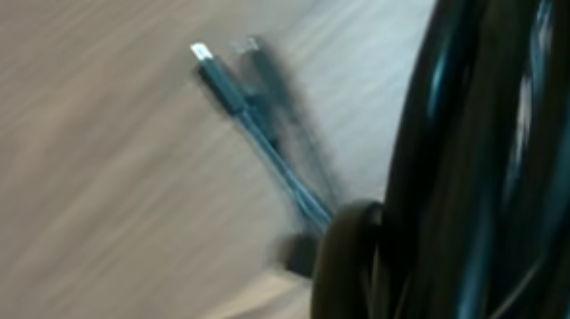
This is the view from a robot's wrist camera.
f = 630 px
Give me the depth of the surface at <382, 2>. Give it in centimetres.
26.8cm
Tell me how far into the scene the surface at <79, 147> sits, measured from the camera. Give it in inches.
12.4in
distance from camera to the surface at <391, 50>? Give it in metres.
0.267m
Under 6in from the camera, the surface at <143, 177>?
no
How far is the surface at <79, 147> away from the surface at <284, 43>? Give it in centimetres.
10.8cm
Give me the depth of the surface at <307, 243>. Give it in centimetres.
28.3cm
